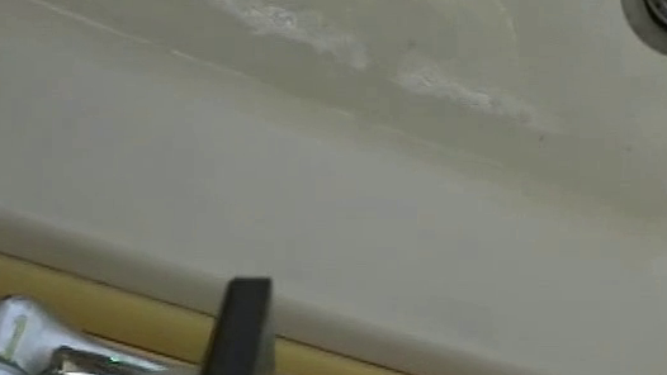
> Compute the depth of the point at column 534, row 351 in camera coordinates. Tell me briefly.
56.6 cm, roughly.
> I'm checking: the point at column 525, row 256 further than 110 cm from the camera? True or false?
False.
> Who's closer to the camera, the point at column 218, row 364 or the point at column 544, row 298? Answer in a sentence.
The point at column 218, row 364 is closer to the camera.
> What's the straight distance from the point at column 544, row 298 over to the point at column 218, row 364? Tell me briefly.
Looks like 50.0 cm.
